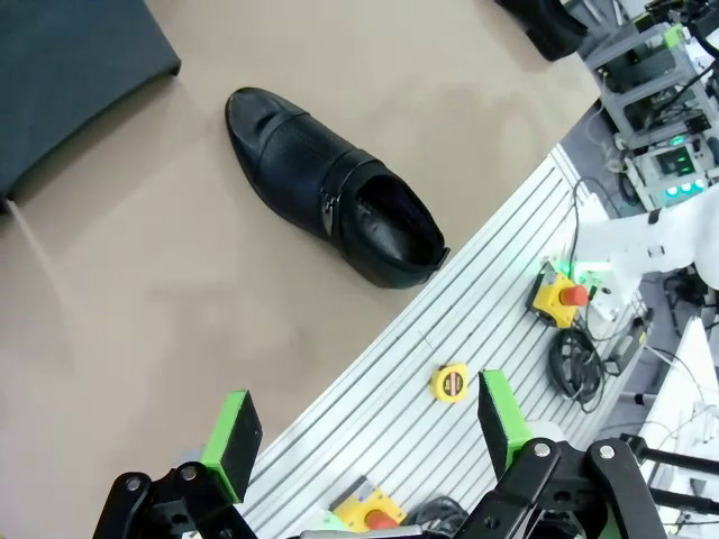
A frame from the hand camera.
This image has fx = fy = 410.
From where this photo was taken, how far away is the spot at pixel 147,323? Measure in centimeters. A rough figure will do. That's 37 cm.
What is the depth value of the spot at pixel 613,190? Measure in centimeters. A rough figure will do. 201 cm, roughly.
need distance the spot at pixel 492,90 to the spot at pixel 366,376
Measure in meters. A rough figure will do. 0.48 m
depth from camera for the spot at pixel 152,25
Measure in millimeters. It's about 334 mm away.
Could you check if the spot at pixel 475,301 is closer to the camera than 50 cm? Nope
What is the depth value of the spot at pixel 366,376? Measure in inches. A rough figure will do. Roughly 17 in.
